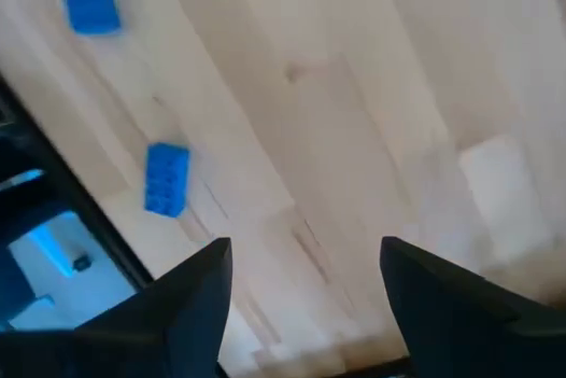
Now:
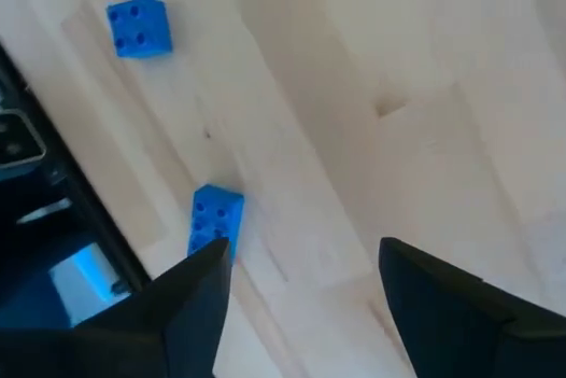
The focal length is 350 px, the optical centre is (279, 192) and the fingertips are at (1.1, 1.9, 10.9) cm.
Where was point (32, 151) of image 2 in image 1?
[0, 117]
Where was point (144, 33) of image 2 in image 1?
[97, 15]
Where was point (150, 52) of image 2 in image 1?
[103, 32]
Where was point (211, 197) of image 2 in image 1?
[162, 153]
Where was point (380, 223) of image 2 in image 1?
[297, 167]
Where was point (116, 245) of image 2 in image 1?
[83, 199]
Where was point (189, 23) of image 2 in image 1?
[137, 12]
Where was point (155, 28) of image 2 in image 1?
[105, 9]
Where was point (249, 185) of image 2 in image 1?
[192, 140]
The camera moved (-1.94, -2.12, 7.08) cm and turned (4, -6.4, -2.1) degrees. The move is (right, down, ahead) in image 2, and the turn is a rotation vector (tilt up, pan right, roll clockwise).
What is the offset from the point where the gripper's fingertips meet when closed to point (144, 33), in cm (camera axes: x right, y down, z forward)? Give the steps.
Match in image 1: (97, 15)
Lens distortion: small, but the parallax is too slight for a reliable depth
Estimated depth ≈ 22.4 cm
Right of the camera = (x - centre x) * depth / focal length = (144 - 279) * 22.4 / 350 = -8.6 cm
Down from the camera = (y - centre y) * depth / focal length = (33 - 192) * 22.4 / 350 = -10.2 cm
From the fingertips = (right, down, depth) - fingertips = (-8.6, -10.2, 22.4) - (1.1, 1.9, 10.9) = (-9.7, -12.1, 11.5) cm
Is that point where the fingertips would close? no
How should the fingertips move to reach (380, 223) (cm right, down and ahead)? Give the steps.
Match in image 1: (297, 167)
Lens distortion: small
Without the rotation = (297, 167) rotated by (-4, 6.4, 2.1) degrees = (337, 193)
Disparity in x = 337 - 380 = -43 px
Pixels from centre = 337 - 279 = 58 px
Depth = (focal length * move right - pixels from centre * move ahead) / disparity = (350 * (-1.94) - 58 * 7.08) / (-43) = (-679 - 410.64) / (-43) = -1089.64 / (-43) = 25.3 cm
Right of the camera = (x - centre x) * depth / focal length = (380 - 279) * 25.3 / 350 = 7.3 cm
Down from the camera = (y - centre y) * depth / focal length = (223 - 192) * 25.3 / 350 = 2.2 cm
From the fingertips = (right, down, depth) - fingertips = (7.3, 2.2, 25.3) - (1.1, 1.9, 10.9) = (6.2, 0.3, 14.4) cm
Is that point where the fingertips would close? no
